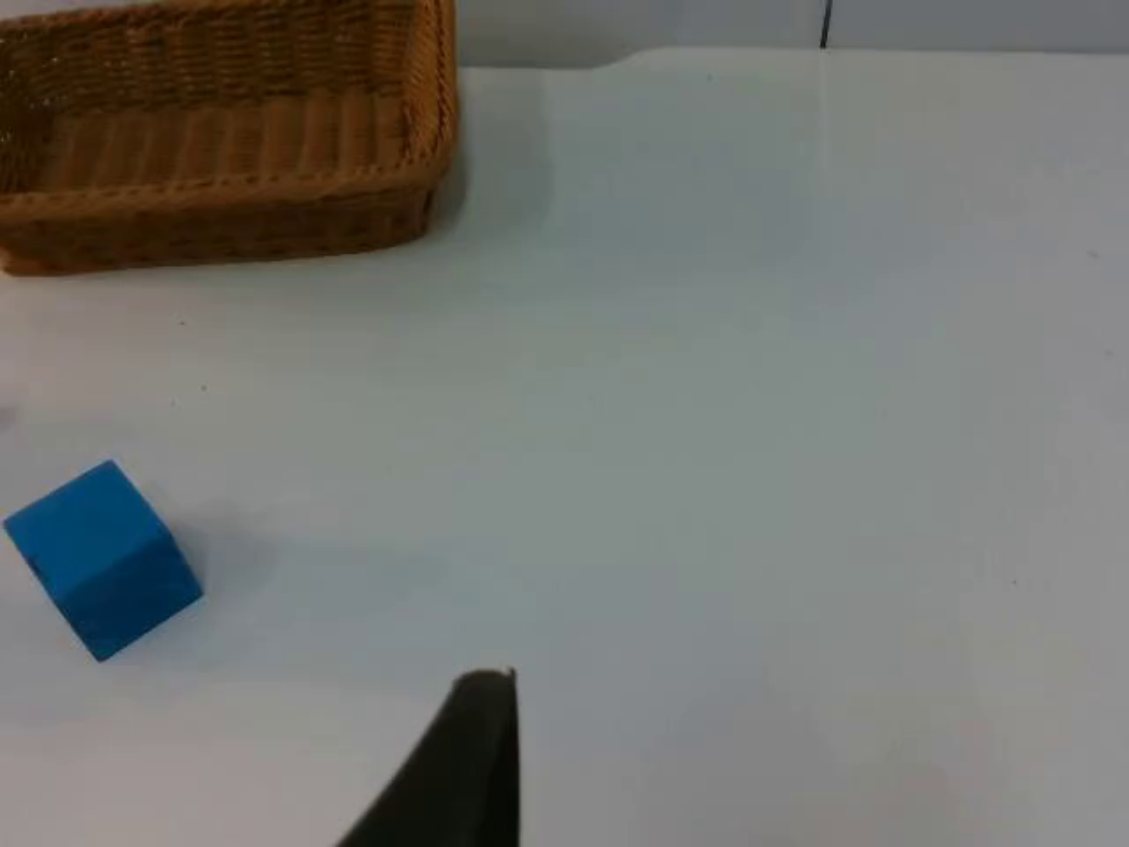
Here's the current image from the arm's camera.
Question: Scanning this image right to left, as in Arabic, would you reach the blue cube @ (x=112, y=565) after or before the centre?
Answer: after

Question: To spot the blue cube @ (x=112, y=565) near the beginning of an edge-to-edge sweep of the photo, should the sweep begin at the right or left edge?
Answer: left

